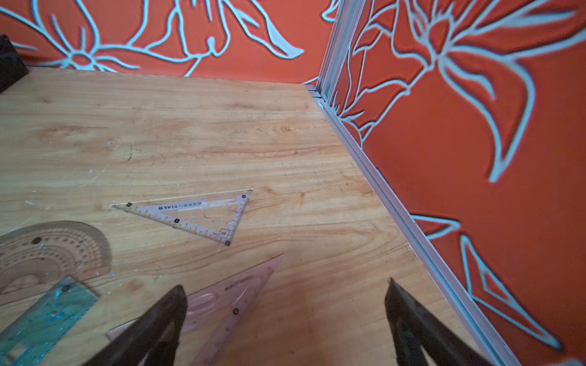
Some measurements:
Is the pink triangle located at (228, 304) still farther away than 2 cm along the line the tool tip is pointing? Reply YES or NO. YES
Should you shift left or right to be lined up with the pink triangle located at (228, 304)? Left
